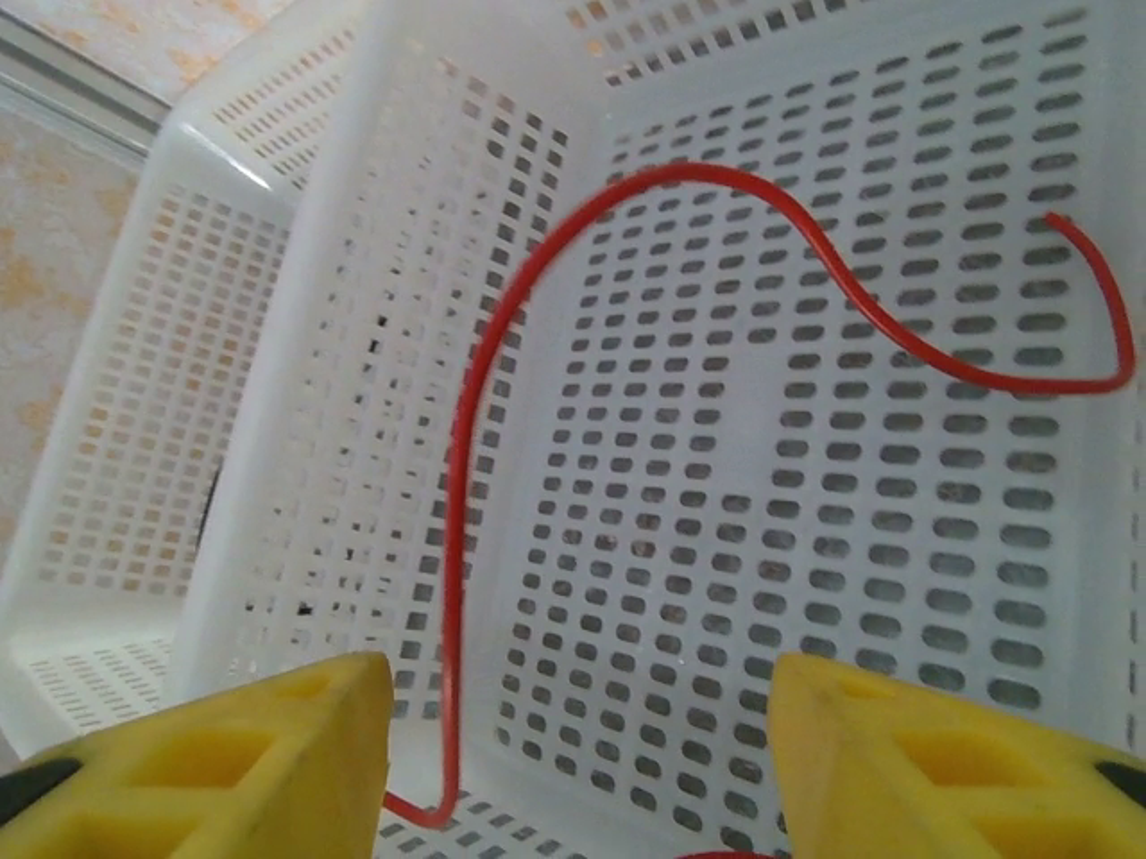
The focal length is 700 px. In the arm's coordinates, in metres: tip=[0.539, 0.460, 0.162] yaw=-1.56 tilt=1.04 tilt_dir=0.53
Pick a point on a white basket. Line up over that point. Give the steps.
White basket: pixel (860, 537)
Going straight down, the gripper lands at: (890, 697)
Offset right in the picture ≈ -0.002 m
Offset up in the picture ≈ 0.042 m
Picture right, in the arm's axes = (cos(yaw), sin(yaw)) = (cos(-1.56), sin(-1.56)) = (0.011, -1.000)
Picture up, in the arm's axes = (-sin(yaw), cos(yaw)) = (1.000, 0.011)
Move = offset right × picture right + offset up × picture up = -0.002 × (0.011, -1.000) + 0.042 × (1.000, 0.011) = (0.042, 0.002) m
New position = tip + move = (0.539, 0.460) + (0.042, 0.002) = (0.581, 0.462) m
Length of the move = √(0.042² + 0.002²) = 0.042 m
Lined up before the move (within 0.02 m)? 0.042 ≥ 0.02, so no
